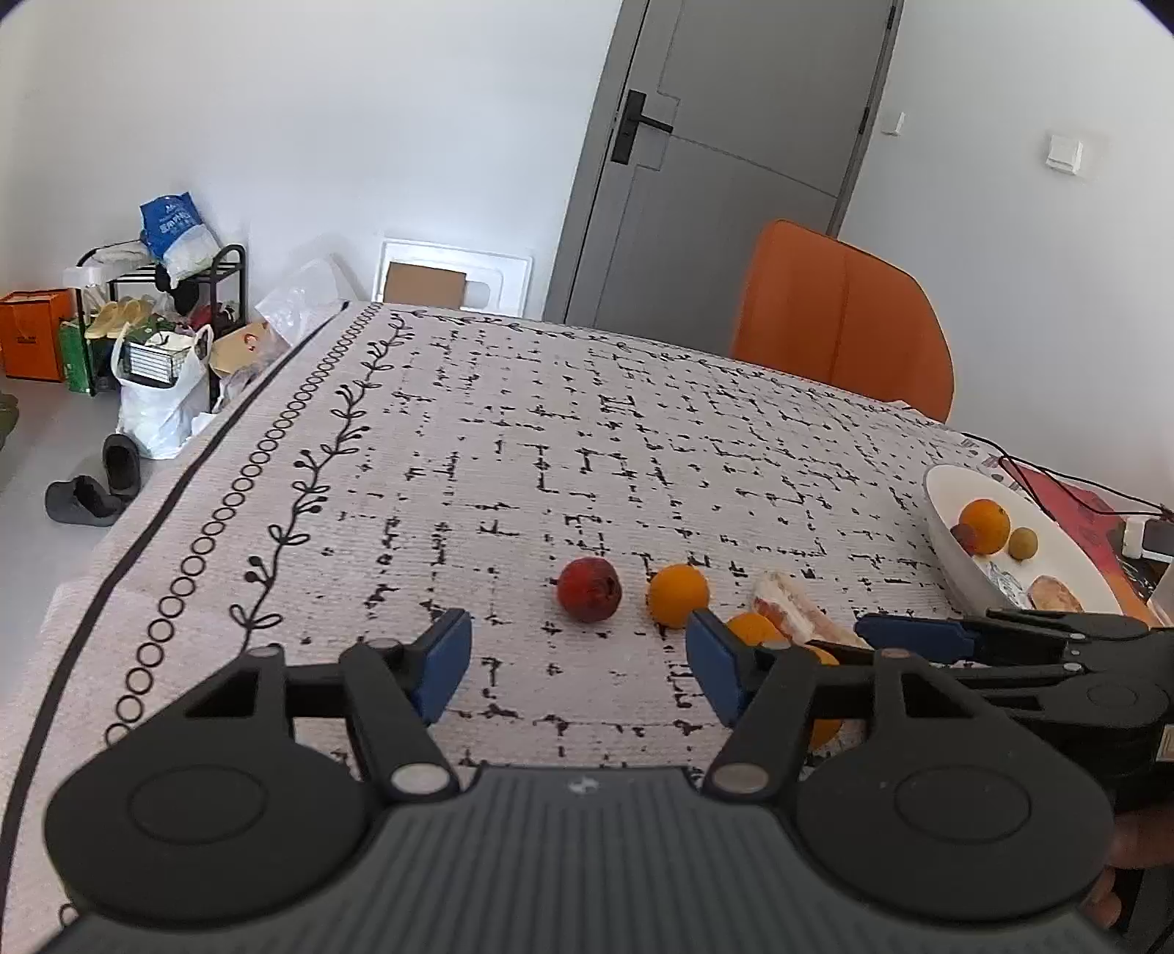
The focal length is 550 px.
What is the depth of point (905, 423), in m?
0.514
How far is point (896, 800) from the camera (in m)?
0.048
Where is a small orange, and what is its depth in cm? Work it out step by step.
Position in the image: (679, 591)
Opposite edges: (651, 616), (700, 574)
Size in the image = √((700 - 651)² + (616 - 574)²) = 65 px
Actual size ≈ 2.5 cm
Distance = focal length · actual size / size in the image = 550 · 2.5 / 65 = 21.2 cm
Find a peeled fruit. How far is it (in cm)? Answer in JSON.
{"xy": [1025, 544], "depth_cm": 31.2}
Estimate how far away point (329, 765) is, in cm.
5.7
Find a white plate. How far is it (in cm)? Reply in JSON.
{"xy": [952, 488], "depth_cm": 32.9}
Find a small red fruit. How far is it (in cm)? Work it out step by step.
Position in the image: (588, 584)
Opposite edges: (589, 557), (589, 622)
Size in the image = 622 - 557 = 65 px
Actual size ≈ 2.4 cm
Distance = focal length · actual size / size in the image = 550 · 2.4 / 65 = 20.3 cm
